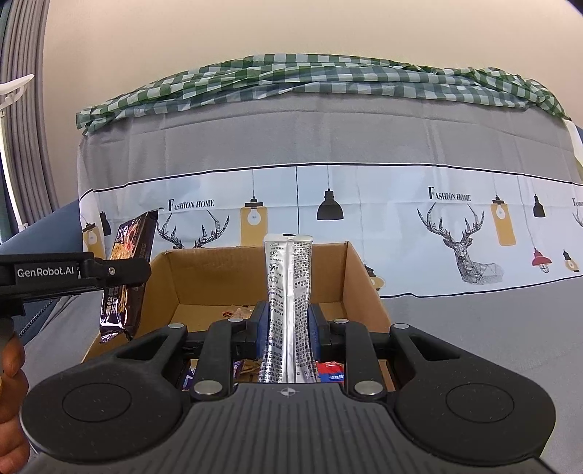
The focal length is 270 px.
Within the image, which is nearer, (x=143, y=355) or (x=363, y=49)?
(x=143, y=355)

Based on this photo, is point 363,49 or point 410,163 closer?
point 410,163

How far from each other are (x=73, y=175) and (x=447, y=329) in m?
1.256

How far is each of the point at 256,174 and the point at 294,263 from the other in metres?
0.500

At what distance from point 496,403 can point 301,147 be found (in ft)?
1.959

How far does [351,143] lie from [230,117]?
0.284 meters

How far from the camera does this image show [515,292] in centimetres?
41.1

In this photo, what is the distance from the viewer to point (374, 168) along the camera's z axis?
57.3cm

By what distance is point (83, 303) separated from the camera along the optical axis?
1.488 feet

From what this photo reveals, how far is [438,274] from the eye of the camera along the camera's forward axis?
49.8 centimetres

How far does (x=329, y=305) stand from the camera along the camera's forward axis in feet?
1.355

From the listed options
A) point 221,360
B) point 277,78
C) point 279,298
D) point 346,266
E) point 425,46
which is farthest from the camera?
point 425,46

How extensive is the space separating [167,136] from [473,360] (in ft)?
2.308

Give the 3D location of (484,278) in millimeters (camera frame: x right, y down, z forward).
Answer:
(414, 71, 468)

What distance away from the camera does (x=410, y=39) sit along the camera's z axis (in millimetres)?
601

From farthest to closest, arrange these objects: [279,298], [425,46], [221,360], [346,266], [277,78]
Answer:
[425,46] → [277,78] → [346,266] → [279,298] → [221,360]

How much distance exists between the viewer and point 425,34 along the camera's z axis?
1.923ft

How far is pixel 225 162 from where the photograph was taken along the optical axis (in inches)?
23.53

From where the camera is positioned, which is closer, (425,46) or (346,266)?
(346,266)

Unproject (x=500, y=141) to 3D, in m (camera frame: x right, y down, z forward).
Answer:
(0.583, -0.286, 0.545)

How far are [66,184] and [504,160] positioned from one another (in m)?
1.521

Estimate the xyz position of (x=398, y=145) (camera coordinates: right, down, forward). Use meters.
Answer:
(0.254, -0.231, 0.567)

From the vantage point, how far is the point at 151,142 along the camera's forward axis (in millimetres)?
589
